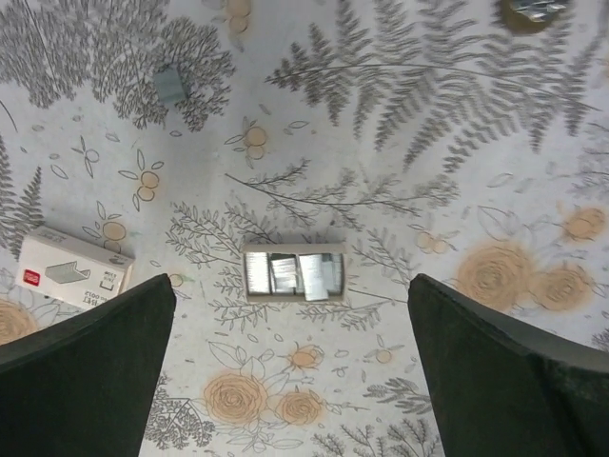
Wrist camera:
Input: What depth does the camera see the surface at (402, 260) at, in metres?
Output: 0.232 m
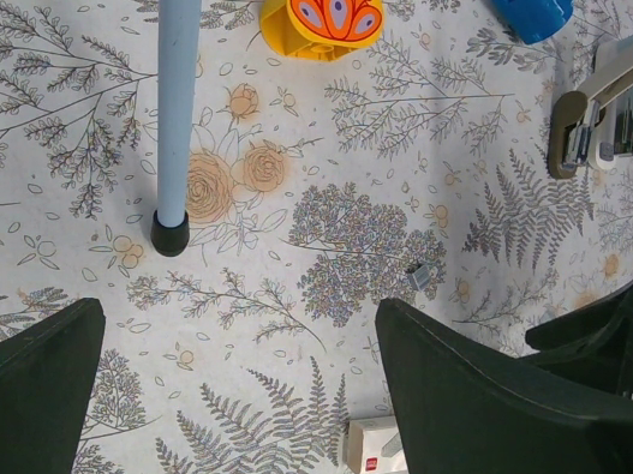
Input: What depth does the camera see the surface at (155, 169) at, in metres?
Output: 0.263 m
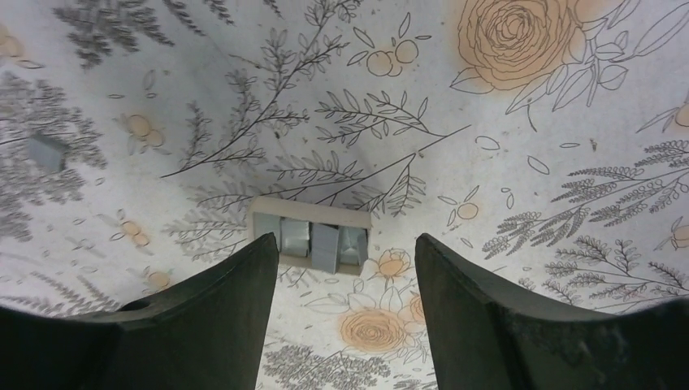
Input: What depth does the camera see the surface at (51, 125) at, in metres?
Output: 0.153 m
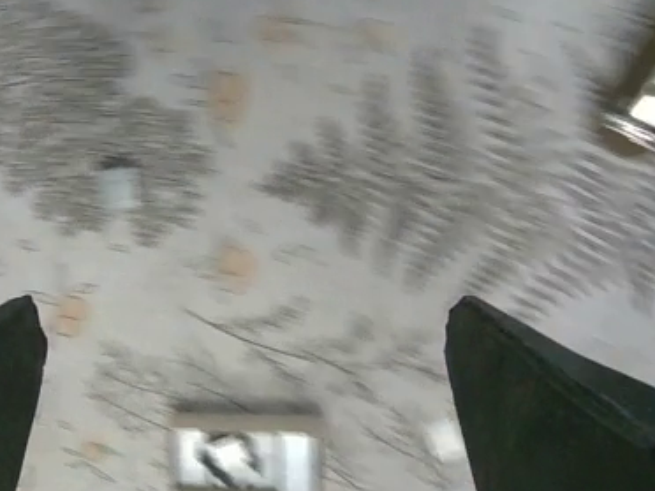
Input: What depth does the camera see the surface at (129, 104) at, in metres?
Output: 0.247 m
